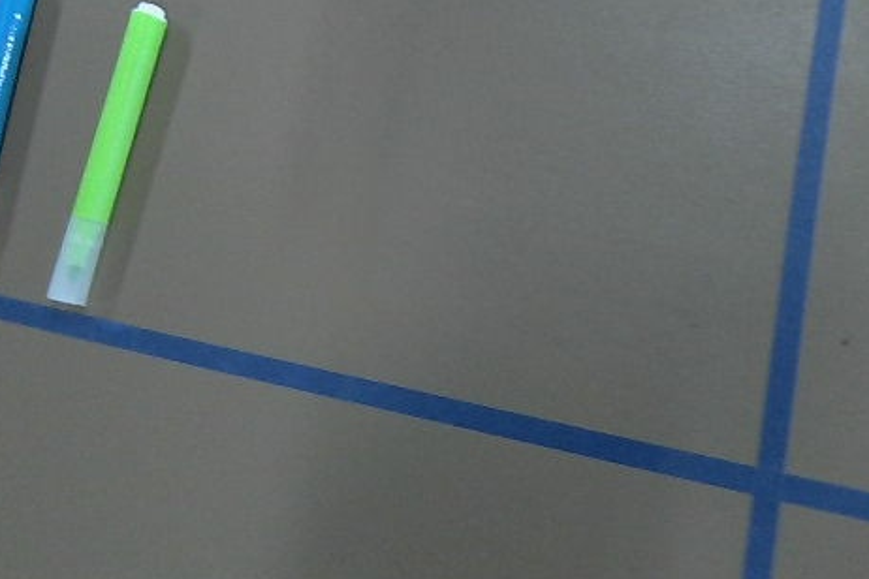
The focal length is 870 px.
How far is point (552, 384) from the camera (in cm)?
33.9
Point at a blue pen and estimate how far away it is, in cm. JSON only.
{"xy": [14, 2], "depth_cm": 39.2}
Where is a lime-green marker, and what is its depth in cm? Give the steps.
Pixel: (149, 21)
Edges: (65, 301), (153, 3)
Apparent size = sqrt((153 - 65)**2 + (301 - 3)**2) = 311 px
Physical size ~ 13.4 cm
Distance from the camera = focal length * physical size / apparent size = 870 * 13.4 / 311 = 37.5 cm
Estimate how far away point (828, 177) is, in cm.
34.2
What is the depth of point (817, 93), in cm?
35.0
